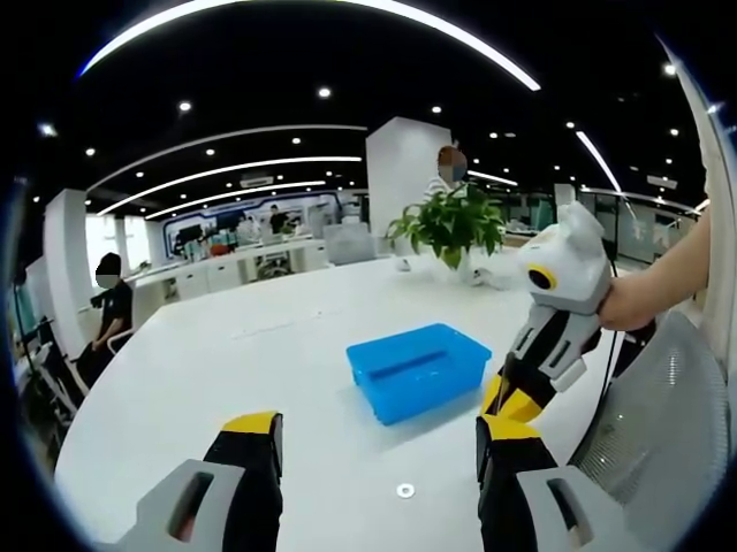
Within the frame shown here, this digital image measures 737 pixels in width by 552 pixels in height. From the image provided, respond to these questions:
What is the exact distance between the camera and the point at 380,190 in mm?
3335

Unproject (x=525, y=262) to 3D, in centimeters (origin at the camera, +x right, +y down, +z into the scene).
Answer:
(11.5, -2.9, 16.8)

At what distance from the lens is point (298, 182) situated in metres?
4.509

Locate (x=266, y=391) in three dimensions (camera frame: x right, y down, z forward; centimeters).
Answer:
(-17.5, 14.1, 32.0)

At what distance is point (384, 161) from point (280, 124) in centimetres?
175.9

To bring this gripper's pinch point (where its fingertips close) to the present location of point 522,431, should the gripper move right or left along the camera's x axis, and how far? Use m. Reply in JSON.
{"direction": "right", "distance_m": 0.056}

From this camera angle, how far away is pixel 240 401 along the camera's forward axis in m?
0.291

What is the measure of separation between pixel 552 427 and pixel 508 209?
17.858 ft

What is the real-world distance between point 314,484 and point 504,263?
116.4 centimetres

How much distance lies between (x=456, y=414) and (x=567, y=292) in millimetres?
195

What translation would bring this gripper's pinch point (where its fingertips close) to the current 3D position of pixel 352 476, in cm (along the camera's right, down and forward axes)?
(-3.2, 11.7, 7.6)

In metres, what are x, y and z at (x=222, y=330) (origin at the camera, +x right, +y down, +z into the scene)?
(-0.416, 0.084, 0.533)

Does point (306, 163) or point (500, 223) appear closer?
point (500, 223)

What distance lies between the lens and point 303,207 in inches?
183.92

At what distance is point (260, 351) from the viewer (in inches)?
17.19

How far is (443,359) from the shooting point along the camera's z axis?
378 mm

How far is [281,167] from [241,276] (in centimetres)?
322.7

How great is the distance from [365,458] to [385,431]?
4.3cm

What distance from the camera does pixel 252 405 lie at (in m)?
0.288

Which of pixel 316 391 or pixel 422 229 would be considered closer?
pixel 316 391

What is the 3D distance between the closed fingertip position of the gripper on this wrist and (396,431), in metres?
0.163

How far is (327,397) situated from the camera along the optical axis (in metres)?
0.311

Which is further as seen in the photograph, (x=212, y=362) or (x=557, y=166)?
(x=557, y=166)

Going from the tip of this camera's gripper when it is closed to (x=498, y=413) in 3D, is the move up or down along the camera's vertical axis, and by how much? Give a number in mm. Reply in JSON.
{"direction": "down", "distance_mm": 37}

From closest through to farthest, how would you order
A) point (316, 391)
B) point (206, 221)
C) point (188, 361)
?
point (316, 391) < point (188, 361) < point (206, 221)

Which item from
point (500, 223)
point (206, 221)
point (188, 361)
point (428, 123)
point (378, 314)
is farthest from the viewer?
point (206, 221)

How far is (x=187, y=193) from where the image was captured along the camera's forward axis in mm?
3775
